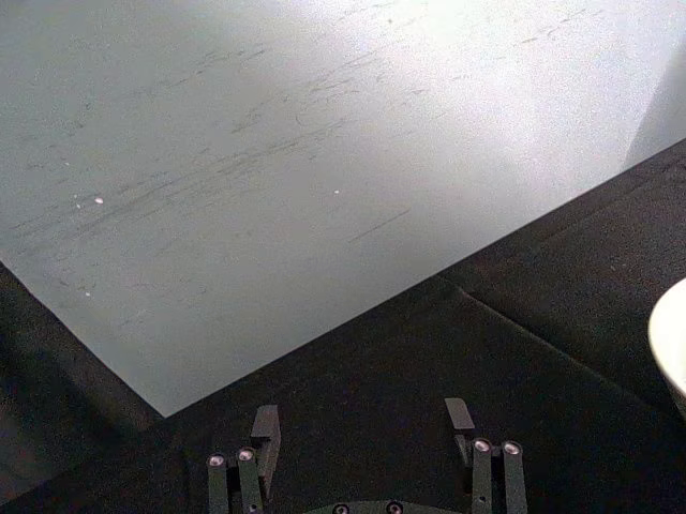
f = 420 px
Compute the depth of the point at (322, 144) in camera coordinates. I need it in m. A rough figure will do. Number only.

0.67

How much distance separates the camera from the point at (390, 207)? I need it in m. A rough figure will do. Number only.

0.74

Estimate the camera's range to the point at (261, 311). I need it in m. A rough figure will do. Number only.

0.72

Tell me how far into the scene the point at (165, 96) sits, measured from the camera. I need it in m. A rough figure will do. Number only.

0.58

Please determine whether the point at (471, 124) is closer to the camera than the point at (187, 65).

Nope

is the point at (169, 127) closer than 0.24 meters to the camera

Nope

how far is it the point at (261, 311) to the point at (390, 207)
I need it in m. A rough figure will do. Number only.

0.29

